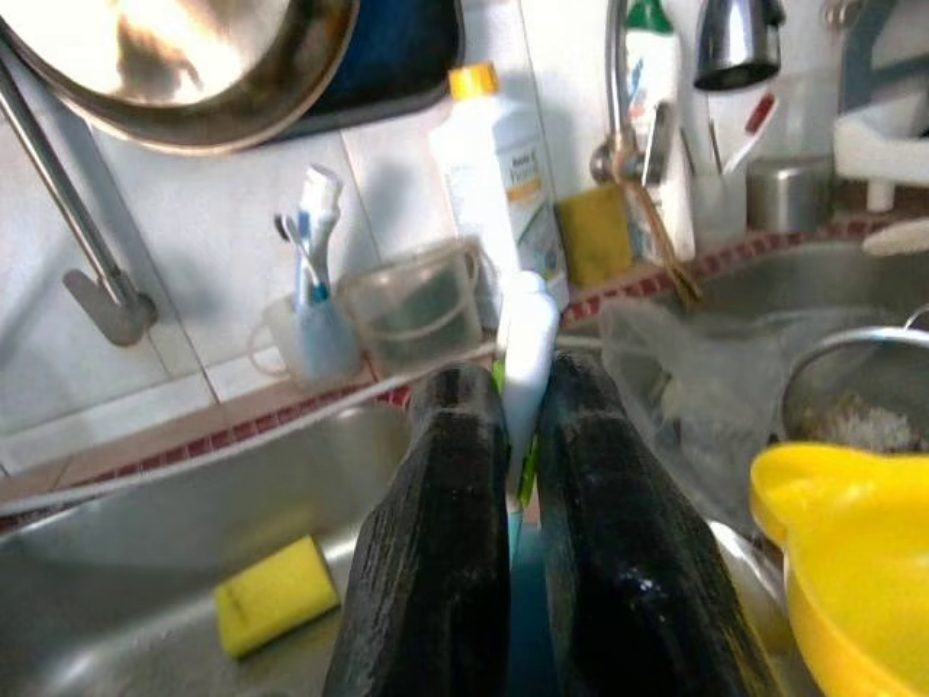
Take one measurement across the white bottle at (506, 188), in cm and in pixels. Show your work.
Actual size ≈ 8.7 cm
Endpoints: (450, 205), (546, 178)
Size in the image = √((546 − 450)² + (205 − 178)²) = 100 px
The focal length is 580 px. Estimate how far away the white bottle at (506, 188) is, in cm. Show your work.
Distance = focal length × actual size / size in the image = 580 × 8.7 / 100 = 50.5 cm
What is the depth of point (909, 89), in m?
0.603
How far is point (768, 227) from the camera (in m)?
0.619
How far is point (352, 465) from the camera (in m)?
0.510
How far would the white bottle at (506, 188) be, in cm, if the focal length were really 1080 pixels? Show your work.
Distance = focal length × actual size / size in the image = 1080 × 8.7 / 100 = 94.0 cm
